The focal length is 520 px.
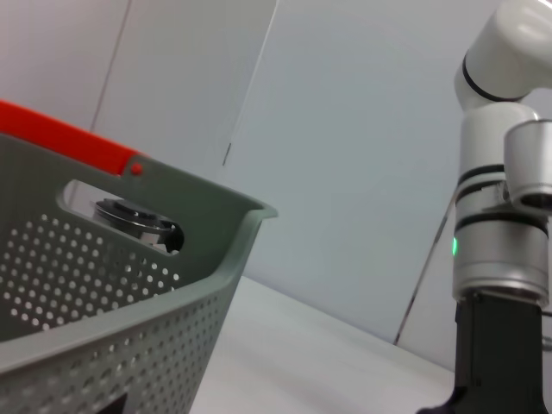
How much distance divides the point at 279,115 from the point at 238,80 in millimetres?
89

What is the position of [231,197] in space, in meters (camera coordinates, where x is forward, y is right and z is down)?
(0.363, -0.027, -0.009)

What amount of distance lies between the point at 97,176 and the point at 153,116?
0.29 metres

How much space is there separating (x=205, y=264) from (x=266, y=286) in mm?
523

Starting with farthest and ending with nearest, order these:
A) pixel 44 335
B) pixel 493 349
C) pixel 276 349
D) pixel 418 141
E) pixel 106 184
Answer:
pixel 418 141 → pixel 276 349 → pixel 106 184 → pixel 493 349 → pixel 44 335

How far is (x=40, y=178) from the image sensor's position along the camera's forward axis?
16.09 inches

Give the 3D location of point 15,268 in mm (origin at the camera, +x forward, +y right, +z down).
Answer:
(414, -198, 45)

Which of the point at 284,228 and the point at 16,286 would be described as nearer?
the point at 16,286

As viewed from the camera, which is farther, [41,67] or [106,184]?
[41,67]

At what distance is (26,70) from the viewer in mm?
479

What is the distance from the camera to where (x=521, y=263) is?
14.07 inches

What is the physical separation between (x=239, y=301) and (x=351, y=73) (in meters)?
0.40

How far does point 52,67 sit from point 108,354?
15.36 inches

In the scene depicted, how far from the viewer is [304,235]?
0.87m

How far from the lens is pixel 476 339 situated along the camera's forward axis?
0.34 meters

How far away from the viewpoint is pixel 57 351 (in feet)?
0.50

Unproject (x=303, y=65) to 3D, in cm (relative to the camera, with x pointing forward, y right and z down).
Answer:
(87.5, 5.5, -24.1)

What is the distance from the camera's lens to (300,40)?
2.879 ft

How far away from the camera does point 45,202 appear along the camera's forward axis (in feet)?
1.34

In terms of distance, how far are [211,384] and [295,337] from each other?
0.22 meters

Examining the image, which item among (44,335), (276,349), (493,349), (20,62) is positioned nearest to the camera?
(44,335)

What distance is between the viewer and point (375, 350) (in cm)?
74.9
